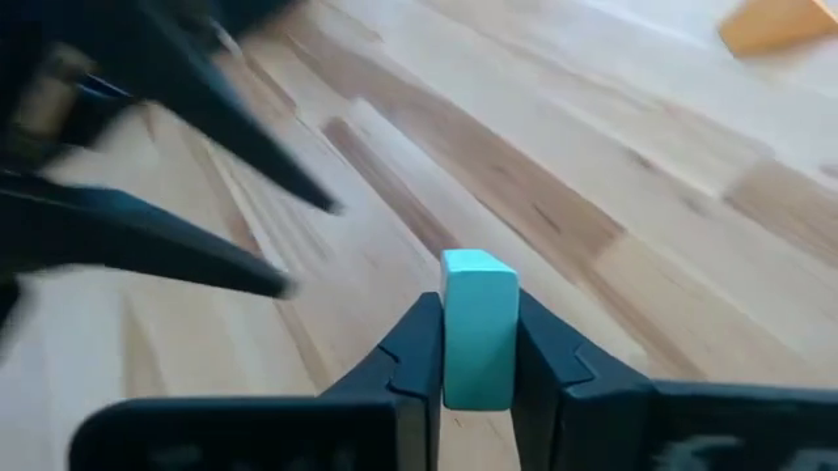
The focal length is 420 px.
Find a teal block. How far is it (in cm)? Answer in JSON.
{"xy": [478, 326], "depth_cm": 8.5}
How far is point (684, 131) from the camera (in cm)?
25.1
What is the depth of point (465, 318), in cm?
8.5
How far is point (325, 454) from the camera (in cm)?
3.6
